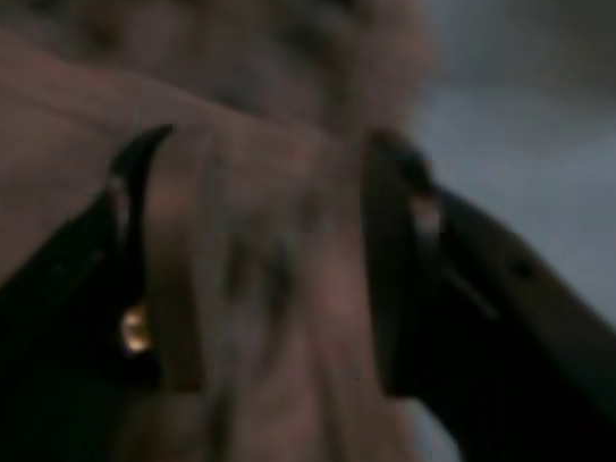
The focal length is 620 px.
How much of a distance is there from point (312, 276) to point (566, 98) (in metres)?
0.098

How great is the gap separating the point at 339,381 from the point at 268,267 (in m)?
0.044

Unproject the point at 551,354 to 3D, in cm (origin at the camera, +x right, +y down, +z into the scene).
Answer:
(2.5, 1.3, 6.5)

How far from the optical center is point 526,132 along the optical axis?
0.199 meters

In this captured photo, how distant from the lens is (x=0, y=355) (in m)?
0.065

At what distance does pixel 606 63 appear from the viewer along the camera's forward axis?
0.197 meters

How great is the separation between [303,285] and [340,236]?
2.0cm

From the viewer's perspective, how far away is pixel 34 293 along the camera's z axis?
7.6 cm

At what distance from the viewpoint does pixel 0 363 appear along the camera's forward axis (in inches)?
2.50

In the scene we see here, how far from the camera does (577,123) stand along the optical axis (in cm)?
19.8

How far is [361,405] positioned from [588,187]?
0.329 feet

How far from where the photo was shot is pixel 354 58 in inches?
7.46

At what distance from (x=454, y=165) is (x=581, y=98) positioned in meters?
0.045

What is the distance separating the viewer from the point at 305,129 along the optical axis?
0.192 metres

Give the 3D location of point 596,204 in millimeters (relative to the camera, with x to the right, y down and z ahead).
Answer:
(91, -8, 200)

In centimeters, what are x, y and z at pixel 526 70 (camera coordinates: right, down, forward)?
(6.9, -5.1, 19.8)

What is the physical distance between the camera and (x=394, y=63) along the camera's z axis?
7.51 inches

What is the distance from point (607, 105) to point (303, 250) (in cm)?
10.6
